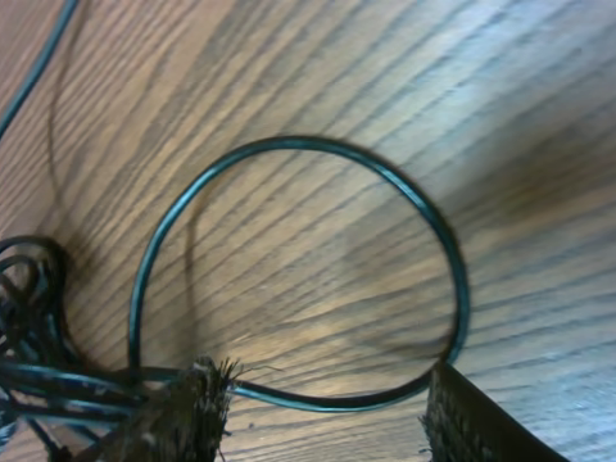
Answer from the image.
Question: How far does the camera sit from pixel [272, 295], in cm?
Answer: Around 17.4 cm.

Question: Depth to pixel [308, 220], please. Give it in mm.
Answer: It's roughly 156 mm from the lens.

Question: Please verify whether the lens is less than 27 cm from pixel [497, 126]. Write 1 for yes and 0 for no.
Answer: 1

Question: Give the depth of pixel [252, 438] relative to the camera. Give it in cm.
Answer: About 20.2 cm from the camera.

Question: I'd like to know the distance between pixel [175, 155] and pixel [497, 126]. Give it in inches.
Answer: Around 5.0 in, point to point.

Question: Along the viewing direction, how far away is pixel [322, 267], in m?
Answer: About 0.158 m.

